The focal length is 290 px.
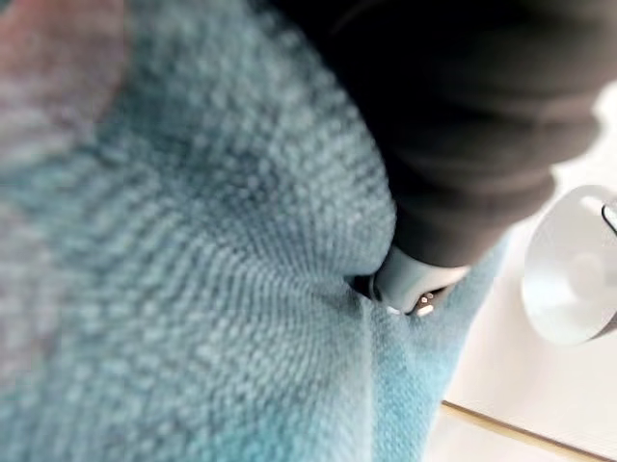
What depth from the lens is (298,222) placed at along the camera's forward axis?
0.06 m

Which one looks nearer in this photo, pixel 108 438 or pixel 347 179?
pixel 108 438

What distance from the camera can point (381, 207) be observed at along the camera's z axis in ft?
0.23

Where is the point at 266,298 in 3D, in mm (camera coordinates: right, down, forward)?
(-11, 13, 63)

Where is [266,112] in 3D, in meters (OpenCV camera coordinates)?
(-0.009, -0.022, 0.053)

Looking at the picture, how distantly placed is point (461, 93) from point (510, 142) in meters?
0.01

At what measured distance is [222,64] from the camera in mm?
48

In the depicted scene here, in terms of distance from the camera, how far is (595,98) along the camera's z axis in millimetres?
53

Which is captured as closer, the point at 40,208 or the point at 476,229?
the point at 40,208

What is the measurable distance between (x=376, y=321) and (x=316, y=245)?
0.04 metres

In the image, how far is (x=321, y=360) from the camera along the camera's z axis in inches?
2.84

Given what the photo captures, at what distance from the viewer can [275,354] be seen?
0.209ft

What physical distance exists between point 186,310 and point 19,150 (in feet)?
0.11

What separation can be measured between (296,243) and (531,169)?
50 mm

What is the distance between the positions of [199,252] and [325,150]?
0.103 feet

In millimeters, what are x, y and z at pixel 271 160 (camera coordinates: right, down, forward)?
(-9, -14, 55)

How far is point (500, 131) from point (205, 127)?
53mm

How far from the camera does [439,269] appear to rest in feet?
0.26

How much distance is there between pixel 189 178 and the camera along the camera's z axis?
5.3 cm

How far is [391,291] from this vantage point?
0.09 metres
